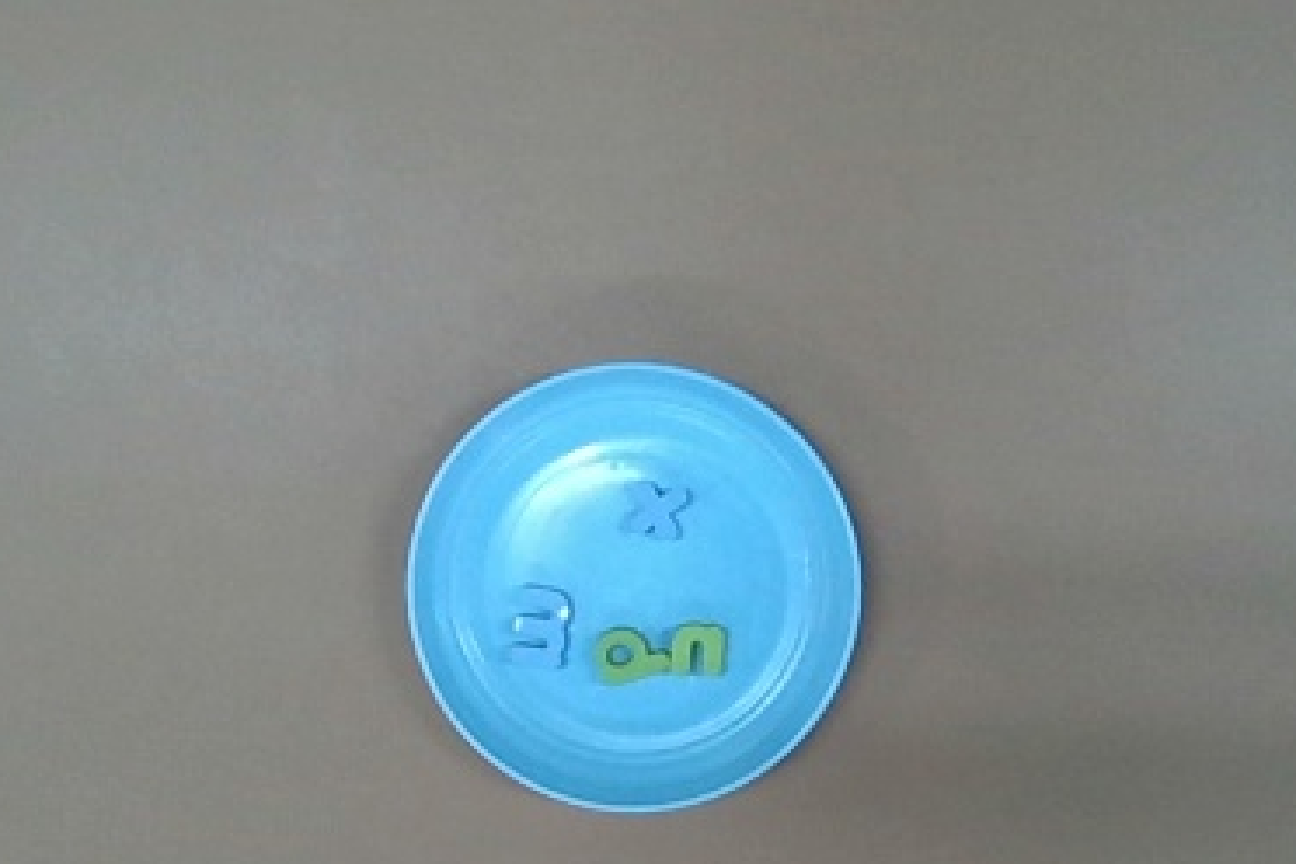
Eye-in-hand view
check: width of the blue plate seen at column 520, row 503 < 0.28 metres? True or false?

true

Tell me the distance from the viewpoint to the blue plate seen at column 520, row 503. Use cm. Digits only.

61.2

